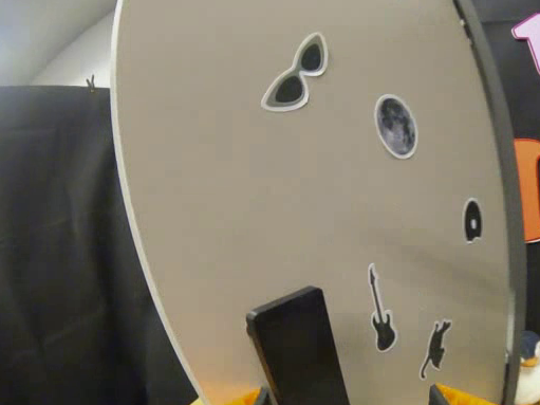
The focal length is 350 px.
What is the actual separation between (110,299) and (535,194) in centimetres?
133.5

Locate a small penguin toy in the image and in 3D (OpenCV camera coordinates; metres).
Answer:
[535, 374], at (0.504, 0.376, 0.443)

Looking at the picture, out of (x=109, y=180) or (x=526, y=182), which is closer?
(x=526, y=182)

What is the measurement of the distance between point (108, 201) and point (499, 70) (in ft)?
4.276

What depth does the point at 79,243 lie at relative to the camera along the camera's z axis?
1.048m

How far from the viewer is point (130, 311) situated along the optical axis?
1.128m

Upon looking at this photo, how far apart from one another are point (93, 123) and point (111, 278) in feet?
2.189

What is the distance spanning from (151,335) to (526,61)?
151.2 cm

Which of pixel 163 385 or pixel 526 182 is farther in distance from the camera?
pixel 163 385

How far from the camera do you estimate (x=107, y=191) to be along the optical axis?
119.4 centimetres

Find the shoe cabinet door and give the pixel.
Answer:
(292,204)

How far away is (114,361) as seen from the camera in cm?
101.3

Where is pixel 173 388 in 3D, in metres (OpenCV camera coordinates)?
(-0.404, 0.766, 1.092)

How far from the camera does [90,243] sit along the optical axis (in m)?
1.087

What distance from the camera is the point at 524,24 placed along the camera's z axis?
594 mm

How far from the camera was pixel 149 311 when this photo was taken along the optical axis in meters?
1.154

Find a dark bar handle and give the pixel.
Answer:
[308, 390]

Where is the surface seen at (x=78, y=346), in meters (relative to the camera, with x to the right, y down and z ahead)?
(-0.663, 0.491, 0.922)

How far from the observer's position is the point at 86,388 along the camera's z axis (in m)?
0.880
